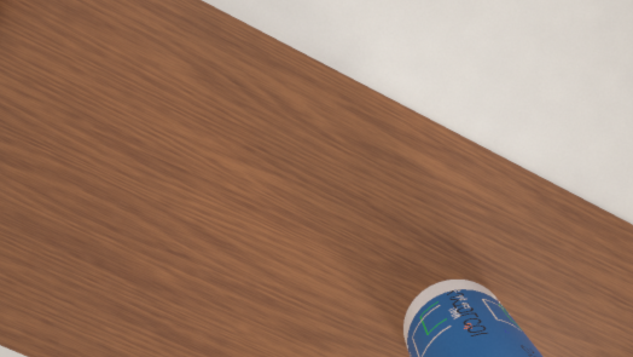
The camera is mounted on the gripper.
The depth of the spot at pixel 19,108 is 28.1 centimeters.
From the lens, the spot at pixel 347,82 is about 27.6 centimeters away.
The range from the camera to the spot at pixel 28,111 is 28.2 centimeters.
